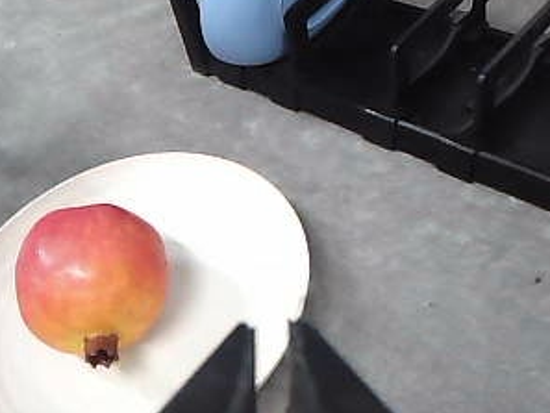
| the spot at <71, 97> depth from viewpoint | 615 mm |
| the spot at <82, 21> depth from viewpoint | 682 mm |
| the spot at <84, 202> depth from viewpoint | 511 mm |
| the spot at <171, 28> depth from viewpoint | 650 mm |
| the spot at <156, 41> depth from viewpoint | 642 mm |
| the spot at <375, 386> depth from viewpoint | 414 mm |
